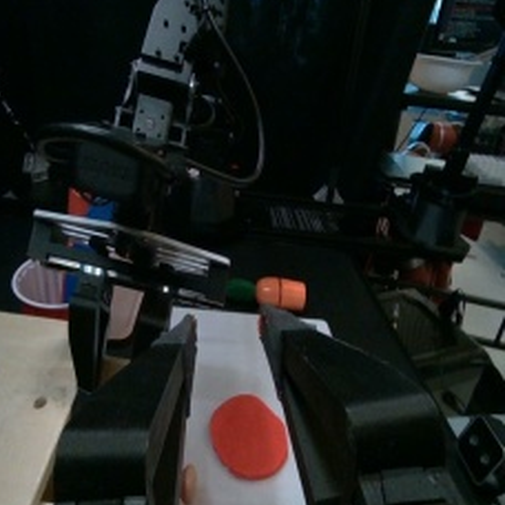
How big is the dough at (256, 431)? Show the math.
True span ~ 7.6 cm
Edges: (223, 465), (275, 413)
Apparent span = sqrt((275 - 223)**2 + (465 - 413)**2) = 74 px
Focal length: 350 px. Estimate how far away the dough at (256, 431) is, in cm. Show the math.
Distance from the camera = focal length * true span / apparent span = 350 * 7.6 / 74 = 35.9 cm
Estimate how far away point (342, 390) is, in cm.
8.0
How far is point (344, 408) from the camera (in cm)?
7.5
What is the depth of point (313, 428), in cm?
11.2
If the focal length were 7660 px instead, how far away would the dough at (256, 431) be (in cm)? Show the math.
Distance from the camera = focal length * true span / apparent span = 7660 * 7.6 / 74 = 786.7 cm
